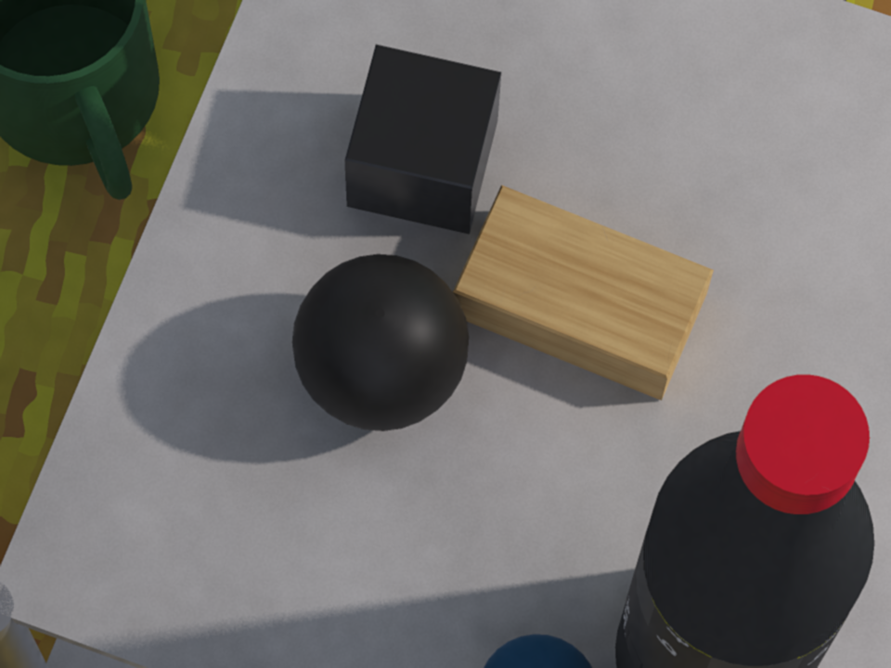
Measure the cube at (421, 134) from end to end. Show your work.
Real size ≈ 5.6 cm
Edge pixels: (403, 219), (439, 58)
Size in the image = sqrt((439 - 403)^2 + (219 - 58)^2) = 165 px
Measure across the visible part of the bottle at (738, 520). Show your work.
Real size ≈ 5.8 cm
Edge pixels: (650, 520), (871, 520)
Size in the image = 871 - 650 = 221 px
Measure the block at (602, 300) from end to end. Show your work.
Real size ≈ 7.3 cm
Edge pixels: (472, 247), (688, 335)
Size in the image = sqrt((688 - 472)^2 + (335 - 247)^2) = 233 px
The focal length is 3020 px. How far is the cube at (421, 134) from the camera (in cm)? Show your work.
Distance = focal length * real size / size in the image = 3020 * 5.6 / 165 = 102.5 cm
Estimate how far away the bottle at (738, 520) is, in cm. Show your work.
Distance = focal length * real size / size in the image = 3020 * 5.8 / 221 = 79.3 cm
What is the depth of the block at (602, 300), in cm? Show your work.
Distance = focal length * real size / size in the image = 3020 * 7.3 / 233 = 94.6 cm
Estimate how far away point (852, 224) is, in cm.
98.1
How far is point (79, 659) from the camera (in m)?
1.07
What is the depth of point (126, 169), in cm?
121.3
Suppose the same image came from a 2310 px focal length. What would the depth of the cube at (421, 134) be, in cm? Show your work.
Distance = focal length * real size / size in the image = 2310 * 5.6 / 165 = 78.4 cm
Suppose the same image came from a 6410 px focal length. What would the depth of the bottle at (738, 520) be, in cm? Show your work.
Distance = focal length * real size / size in the image = 6410 * 5.8 / 221 = 168.2 cm
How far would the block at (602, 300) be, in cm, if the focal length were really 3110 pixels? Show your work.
Distance = focal length * real size / size in the image = 3110 * 7.3 / 233 = 97.4 cm
